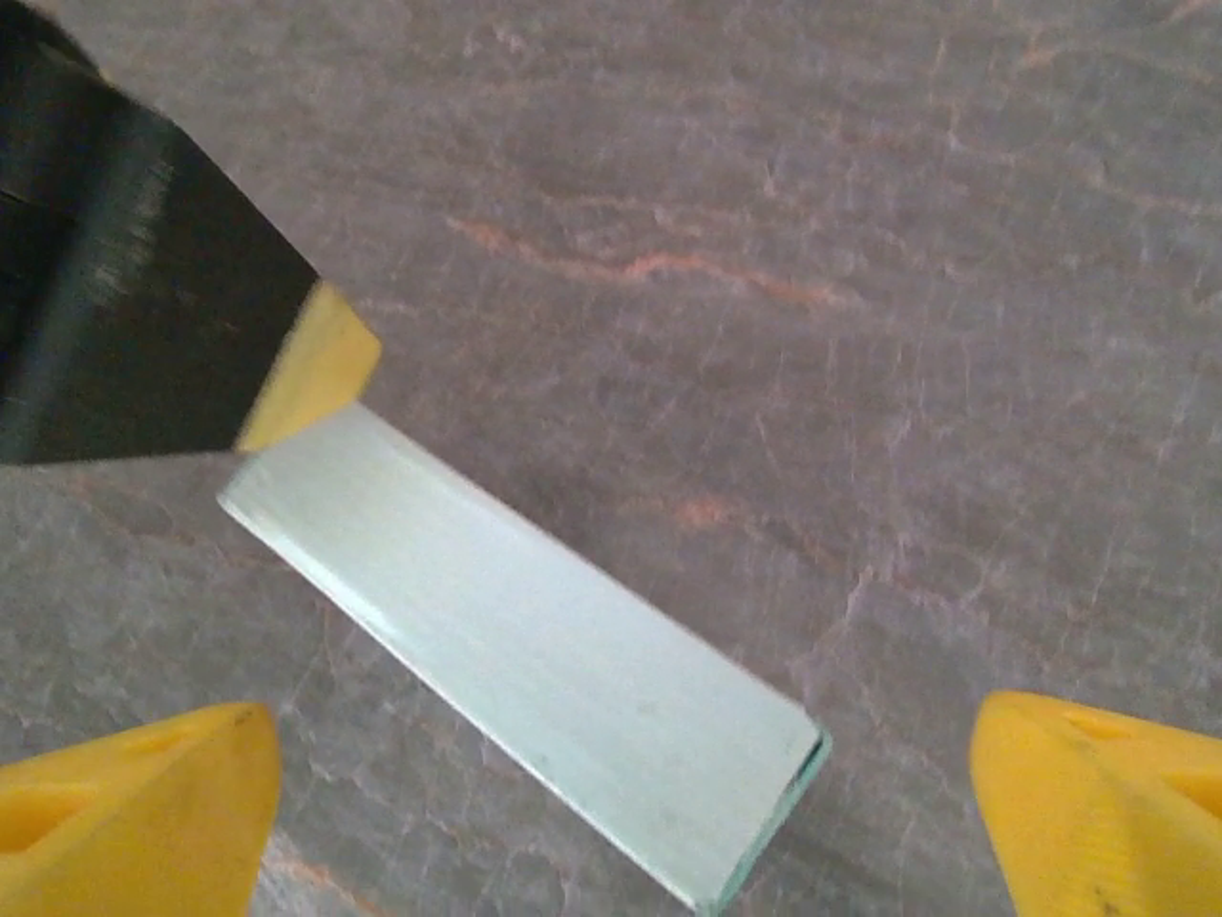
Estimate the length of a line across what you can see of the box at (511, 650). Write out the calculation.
Physical size ≈ 4.1 cm
Edges: (460, 712), (586, 561)
Size in the image = √((586 − 460)² + (712 − 561)²) = 197 px
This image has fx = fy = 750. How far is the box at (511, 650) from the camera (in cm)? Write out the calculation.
Depth = focal length × physical size ÷ size in the image = 750 × 4.1 ÷ 197 = 15.6 cm
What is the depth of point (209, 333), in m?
0.125
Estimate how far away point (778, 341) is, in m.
0.295
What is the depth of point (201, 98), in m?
0.415
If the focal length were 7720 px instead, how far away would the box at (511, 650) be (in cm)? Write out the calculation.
Depth = focal length × physical size ÷ size in the image = 7720 × 4.1 ÷ 197 = 160.7 cm
